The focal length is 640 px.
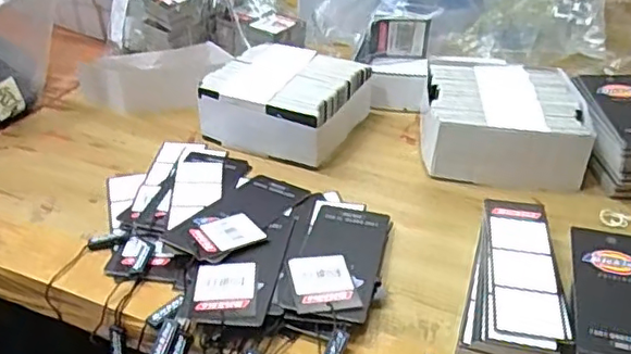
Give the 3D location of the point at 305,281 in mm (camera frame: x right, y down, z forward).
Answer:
(-6, 62, 384)

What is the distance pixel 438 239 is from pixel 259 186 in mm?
137

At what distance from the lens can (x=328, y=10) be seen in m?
0.678

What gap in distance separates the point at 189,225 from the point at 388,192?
0.157m

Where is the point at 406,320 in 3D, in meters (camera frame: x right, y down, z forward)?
(0.054, 0.085, 0.382)

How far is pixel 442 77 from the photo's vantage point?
1.782 feet

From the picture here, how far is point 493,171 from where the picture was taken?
0.489 meters

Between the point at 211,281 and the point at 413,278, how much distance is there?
0.422ft

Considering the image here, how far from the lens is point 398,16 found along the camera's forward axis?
580mm

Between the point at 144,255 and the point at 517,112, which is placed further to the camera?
the point at 517,112

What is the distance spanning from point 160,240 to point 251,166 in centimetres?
11.9

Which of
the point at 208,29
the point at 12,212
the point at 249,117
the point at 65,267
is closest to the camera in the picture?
the point at 65,267

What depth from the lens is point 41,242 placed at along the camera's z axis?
435mm

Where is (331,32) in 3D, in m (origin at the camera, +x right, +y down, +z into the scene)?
(0.016, -0.149, 0.659)

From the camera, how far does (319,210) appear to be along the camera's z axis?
0.457m

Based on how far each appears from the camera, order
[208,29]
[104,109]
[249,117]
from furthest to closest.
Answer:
[208,29] > [104,109] > [249,117]

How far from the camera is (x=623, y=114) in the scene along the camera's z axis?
1.620 feet

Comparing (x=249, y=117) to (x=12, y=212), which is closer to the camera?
(x=12, y=212)

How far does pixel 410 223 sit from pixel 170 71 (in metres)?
0.291

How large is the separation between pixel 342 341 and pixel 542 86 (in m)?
0.289

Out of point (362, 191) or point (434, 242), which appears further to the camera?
point (362, 191)

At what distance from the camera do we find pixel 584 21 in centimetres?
61.3

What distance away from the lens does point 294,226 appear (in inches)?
17.23
